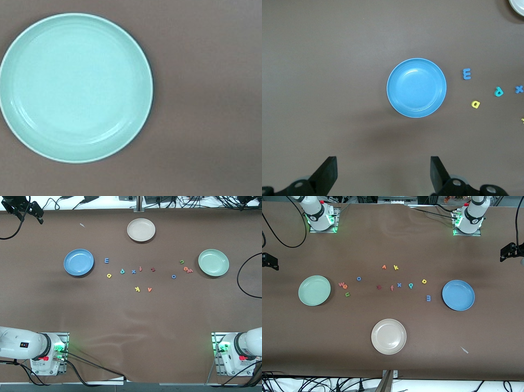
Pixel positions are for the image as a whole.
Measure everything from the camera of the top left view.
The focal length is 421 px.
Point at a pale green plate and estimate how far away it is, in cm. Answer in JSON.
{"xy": [75, 88], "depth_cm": 56.0}
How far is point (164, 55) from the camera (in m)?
0.556
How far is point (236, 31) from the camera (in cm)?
55.0
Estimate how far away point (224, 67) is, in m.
0.559
